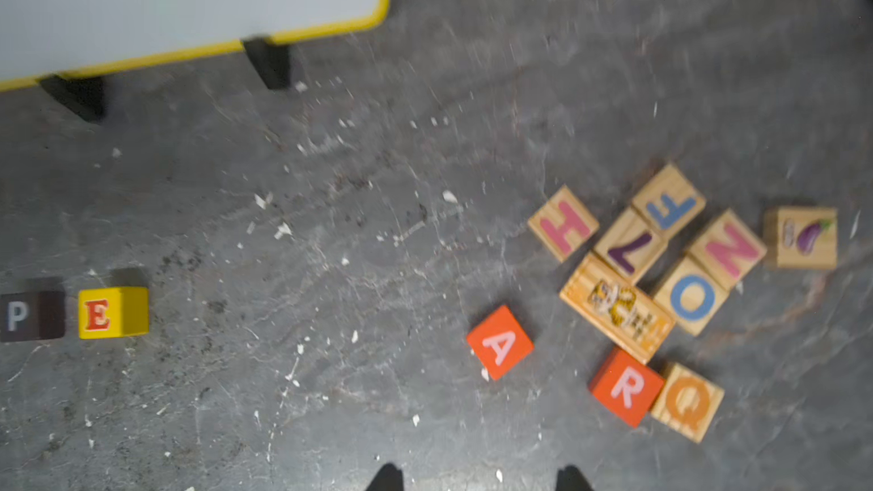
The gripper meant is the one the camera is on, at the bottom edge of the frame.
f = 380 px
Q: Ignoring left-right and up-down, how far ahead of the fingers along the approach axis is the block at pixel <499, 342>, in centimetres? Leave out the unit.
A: 11
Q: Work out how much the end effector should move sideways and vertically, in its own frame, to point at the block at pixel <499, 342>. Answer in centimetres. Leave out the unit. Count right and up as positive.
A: (1, -5)
